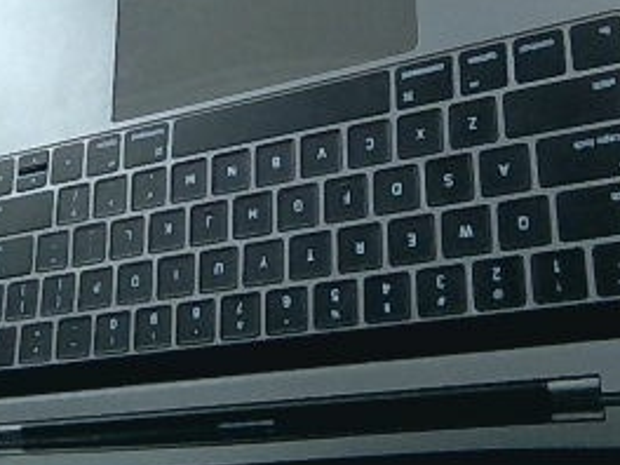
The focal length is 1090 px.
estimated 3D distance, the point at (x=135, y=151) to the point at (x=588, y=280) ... 0.189 metres
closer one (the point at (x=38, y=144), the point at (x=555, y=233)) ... The point at (x=555, y=233)
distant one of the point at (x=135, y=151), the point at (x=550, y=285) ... The point at (x=135, y=151)
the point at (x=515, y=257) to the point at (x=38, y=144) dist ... 0.218 metres
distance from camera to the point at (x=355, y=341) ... 0.362 metres
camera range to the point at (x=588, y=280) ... 0.331 metres
